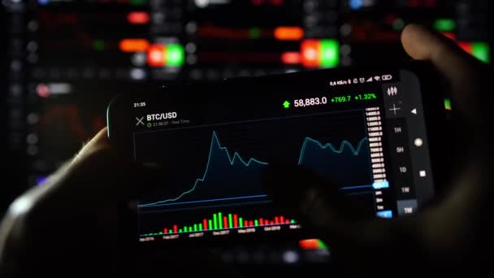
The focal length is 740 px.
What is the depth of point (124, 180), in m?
0.338
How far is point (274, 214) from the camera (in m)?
0.355
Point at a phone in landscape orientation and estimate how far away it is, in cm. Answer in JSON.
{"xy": [285, 129], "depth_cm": 35.4}
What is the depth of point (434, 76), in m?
0.337
